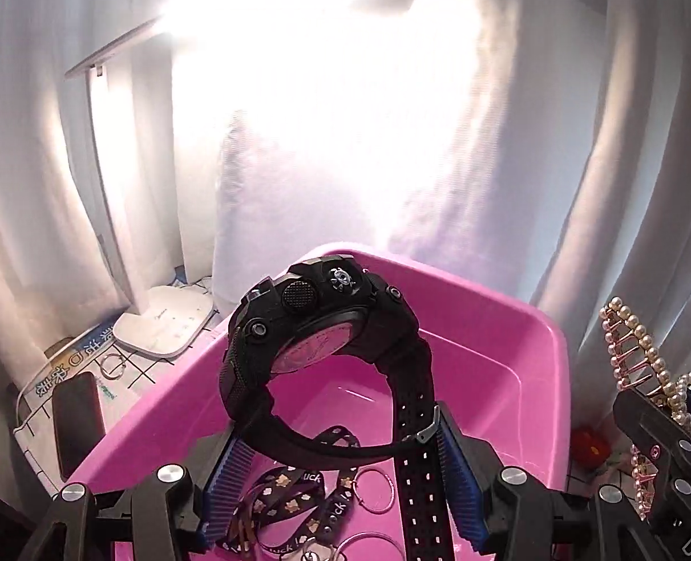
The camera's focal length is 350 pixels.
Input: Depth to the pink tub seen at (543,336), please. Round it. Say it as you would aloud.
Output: twenty-seven centimetres
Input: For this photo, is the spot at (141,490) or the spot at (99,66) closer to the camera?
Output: the spot at (141,490)
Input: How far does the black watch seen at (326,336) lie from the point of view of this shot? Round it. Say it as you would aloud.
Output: ten centimetres
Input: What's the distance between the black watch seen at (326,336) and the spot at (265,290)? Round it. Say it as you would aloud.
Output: two centimetres
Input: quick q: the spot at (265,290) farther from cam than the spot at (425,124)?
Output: no
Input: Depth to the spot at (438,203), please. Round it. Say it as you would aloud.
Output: thirty centimetres
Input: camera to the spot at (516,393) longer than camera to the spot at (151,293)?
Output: no
